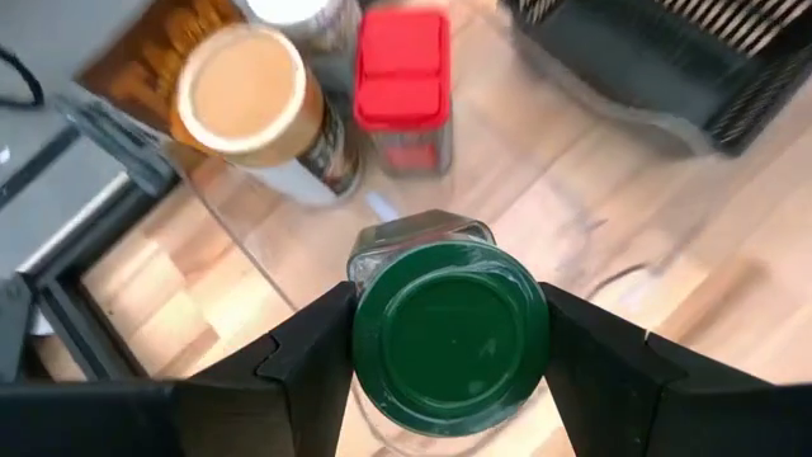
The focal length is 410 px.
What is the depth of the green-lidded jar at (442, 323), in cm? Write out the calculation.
Real size ≈ 4.2 cm
Opposite edges: (354, 329), (549, 317)
Size in the image = √((549 - 354)² + (329 - 317)²) = 195 px
Distance = focal length · real size / size in the image = 410 · 4.2 / 195 = 8.8 cm
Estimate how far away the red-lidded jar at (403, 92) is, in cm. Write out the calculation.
Real size ≈ 4.6 cm
Opposite edges: (355, 92), (449, 92)
Size in the image = 449 - 355 = 94 px
Distance = focal length · real size / size in the image = 410 · 4.6 / 94 = 20.1 cm
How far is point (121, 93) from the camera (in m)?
0.187
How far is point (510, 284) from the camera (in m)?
0.087
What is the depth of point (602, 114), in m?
0.272
